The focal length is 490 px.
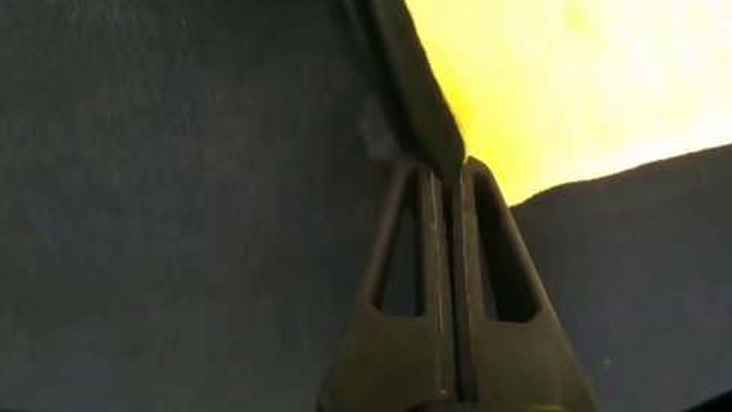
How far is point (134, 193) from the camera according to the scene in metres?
0.178

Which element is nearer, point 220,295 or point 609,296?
point 220,295

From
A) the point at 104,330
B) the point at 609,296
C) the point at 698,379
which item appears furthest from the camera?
the point at 698,379

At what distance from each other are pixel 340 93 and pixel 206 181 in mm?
61

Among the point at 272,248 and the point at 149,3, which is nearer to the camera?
the point at 149,3

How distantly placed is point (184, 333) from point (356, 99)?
117 millimetres

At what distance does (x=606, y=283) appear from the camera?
0.258 metres

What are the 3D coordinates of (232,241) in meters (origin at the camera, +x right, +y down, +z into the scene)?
(-0.053, 0.014, 0.195)

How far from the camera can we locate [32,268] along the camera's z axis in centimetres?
17.5

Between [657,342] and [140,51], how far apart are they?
12.07 inches

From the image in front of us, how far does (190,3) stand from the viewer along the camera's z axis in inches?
6.58

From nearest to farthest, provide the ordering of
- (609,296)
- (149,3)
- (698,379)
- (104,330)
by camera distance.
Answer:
(149,3) < (104,330) < (609,296) < (698,379)

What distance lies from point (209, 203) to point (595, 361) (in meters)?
0.227

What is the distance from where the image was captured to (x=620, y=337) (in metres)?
0.271

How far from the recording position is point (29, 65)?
0.159 metres

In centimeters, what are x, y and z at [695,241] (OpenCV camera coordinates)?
(18.9, 2.0, 26.9)

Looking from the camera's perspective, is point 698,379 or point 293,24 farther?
point 698,379

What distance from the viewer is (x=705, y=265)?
276mm

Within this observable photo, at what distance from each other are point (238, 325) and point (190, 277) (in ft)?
0.097

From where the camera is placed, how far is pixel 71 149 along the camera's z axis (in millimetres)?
168

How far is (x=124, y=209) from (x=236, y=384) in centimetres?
8.9

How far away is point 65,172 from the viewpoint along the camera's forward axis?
170mm

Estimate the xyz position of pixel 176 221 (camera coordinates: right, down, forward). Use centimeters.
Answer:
(-7.1, 0.6, 18.6)
